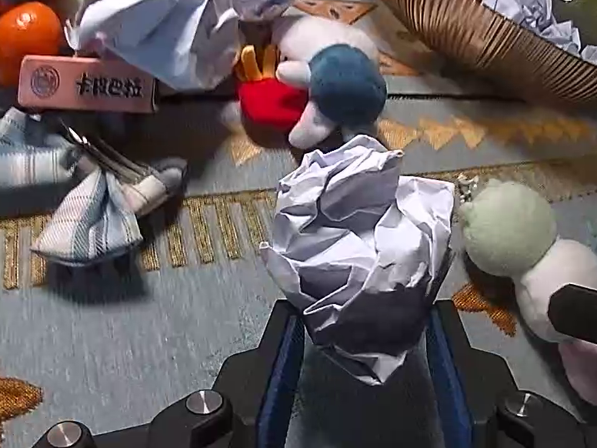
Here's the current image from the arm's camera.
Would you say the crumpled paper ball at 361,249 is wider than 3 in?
no

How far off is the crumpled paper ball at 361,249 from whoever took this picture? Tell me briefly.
Maybe 4.4 in.

